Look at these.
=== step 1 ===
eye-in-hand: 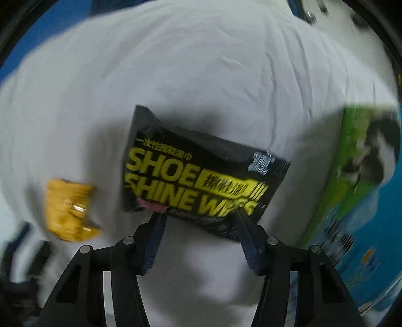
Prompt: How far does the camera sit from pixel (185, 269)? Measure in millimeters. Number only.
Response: 167

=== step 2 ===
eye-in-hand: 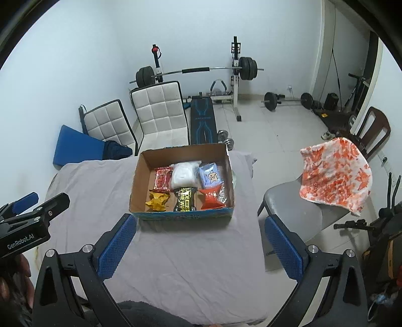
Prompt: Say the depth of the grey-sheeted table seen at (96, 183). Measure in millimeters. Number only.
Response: 667

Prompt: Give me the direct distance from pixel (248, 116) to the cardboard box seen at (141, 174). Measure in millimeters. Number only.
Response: 1881

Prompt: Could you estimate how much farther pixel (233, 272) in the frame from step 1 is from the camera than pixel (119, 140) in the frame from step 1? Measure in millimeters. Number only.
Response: 35

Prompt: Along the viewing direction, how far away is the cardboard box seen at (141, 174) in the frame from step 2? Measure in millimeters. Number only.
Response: 581

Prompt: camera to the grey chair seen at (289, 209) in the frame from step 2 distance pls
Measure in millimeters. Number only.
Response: 799

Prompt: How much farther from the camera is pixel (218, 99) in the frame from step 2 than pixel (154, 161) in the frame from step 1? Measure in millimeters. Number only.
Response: 2075

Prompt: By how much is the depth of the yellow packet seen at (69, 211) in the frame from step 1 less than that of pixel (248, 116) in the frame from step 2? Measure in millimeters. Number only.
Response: 1906

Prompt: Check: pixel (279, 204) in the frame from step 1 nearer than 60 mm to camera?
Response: No.

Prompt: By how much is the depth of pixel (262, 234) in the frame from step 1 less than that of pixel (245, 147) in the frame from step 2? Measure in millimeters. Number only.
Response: 1615

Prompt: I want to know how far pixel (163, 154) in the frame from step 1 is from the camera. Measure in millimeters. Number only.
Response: 98

